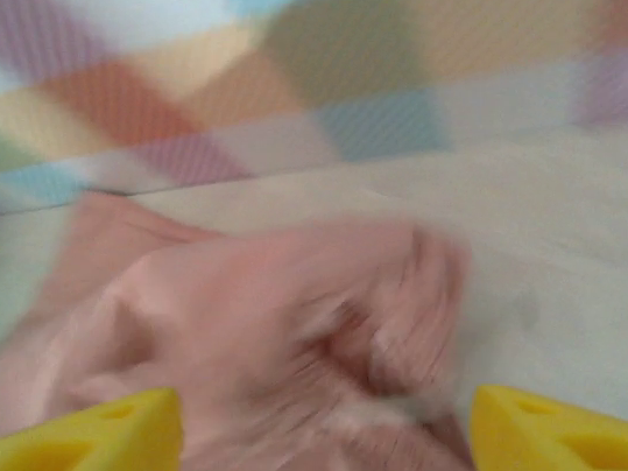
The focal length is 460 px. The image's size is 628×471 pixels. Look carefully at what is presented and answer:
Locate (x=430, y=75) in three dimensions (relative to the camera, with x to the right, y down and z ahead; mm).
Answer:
(72, -99, 282)

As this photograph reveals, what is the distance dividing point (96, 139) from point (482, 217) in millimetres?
315

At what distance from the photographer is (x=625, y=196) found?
295mm

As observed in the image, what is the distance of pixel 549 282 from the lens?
0.296 m

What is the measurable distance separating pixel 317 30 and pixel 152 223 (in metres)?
0.275

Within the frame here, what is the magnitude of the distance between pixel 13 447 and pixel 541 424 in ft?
0.266

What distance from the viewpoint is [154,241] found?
444 millimetres

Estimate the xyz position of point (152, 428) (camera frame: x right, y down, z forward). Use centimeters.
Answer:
(-2.8, 3.3, 7.9)

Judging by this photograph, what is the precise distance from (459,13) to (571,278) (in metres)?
0.178

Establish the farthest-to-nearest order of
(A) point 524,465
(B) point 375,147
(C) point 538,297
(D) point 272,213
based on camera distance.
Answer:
(D) point 272,213 → (B) point 375,147 → (C) point 538,297 → (A) point 524,465

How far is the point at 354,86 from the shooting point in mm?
298

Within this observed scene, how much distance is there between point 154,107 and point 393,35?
0.592ft

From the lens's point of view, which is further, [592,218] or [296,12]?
[592,218]

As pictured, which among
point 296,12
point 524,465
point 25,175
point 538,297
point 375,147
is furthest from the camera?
point 25,175

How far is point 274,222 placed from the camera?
39.6 cm

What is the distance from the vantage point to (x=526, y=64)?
0.268 meters

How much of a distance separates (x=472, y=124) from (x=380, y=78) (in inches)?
3.28

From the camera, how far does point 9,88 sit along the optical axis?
32.4 centimetres

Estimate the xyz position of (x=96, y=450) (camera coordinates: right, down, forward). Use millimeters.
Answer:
(-32, 32, 67)

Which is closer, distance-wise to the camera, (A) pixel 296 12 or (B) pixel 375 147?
(A) pixel 296 12

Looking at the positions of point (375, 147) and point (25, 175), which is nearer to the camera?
point (375, 147)

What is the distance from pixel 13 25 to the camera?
267mm

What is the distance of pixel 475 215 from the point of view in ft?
1.082
